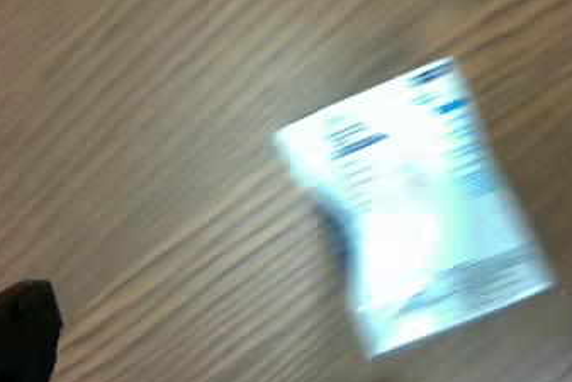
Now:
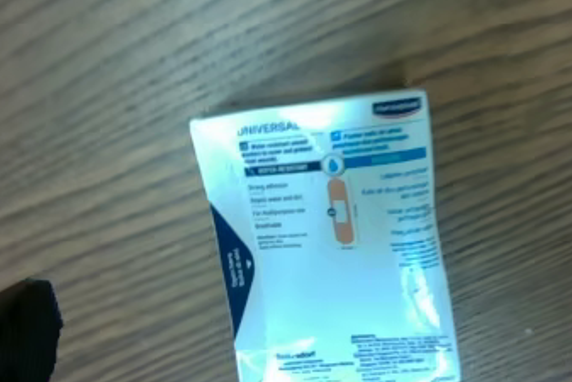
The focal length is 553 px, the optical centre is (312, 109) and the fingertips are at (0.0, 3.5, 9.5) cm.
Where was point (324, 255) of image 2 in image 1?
[404, 205]
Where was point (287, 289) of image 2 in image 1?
[385, 242]
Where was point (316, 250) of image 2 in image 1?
[397, 204]
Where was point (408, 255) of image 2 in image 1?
[472, 184]
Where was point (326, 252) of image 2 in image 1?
[405, 202]
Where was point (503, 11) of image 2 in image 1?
[492, 0]
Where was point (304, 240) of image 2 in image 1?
[385, 199]
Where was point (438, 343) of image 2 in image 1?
[521, 254]
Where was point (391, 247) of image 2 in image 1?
[456, 182]
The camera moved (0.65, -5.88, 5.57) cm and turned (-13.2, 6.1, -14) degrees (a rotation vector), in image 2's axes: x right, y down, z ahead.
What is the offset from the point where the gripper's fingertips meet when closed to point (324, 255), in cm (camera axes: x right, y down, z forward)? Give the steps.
In image 1: (404, 205)
Lens distortion: small
With the camera's turn undone = (404, 205) rotated by (13.2, -6.1, 14) degrees = (334, 89)
Parallax in y = 89 - 255 = -166 px
Pixels from centre = 89 - 109 = -20 px
Depth = (focal length · move down - pixels from centre · move ahead) / parallax = (553 · (-5.88) - (-20) · 5.57) / (-166) = (-3251.64 - (-111.4)) / (-166) = -3140.24 / (-166) = 18.9 cm
Right of the camera = (x - centre x) · depth / focal length = (324 - 312) · 18.9 / 553 = 0.4 cm
Down from the camera = (y - centre y) · depth / focal length = (255 - 109) · 18.9 / 553 = 5.0 cm
From the fingertips = (right, down, depth) - fingertips = (0.4, 5.0, 18.9) - (0.0, 3.5, 9.5) = (0.4, 1.5, 9.4) cm
Between the fingers? no
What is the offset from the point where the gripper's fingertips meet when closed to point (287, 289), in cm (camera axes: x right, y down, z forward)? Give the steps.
In image 1: (385, 242)
Lens distortion: small
With the camera's turn undone = (385, 242) rotated by (13.2, -6.1, 14) degrees = (307, 119)
Parallax in y = 119 - 289 = -170 px
Pixels from centre = 119 - 109 = 10 px
Depth = (focal length · move down - pixels from centre · move ahead) / parallax = (553 · (-5.88) - 10 · 5.57) / (-170) = (-3251.64 - 55.7) / (-170) = -3307.34 / (-170) = 19.5 cm
Right of the camera = (x - centre x) · depth / focal length = (287 - 312) · 19.5 / 553 = -0.9 cm
Down from the camera = (y - centre y) · depth / focal length = (289 - 109) · 19.5 / 553 = 6.3 cm
From the fingertips = (right, down, depth) - fingertips = (-0.9, 6.3, 19.5) - (0.0, 3.5, 9.5) = (-0.9, 2.8, 10.0) cm
Between the fingers? no
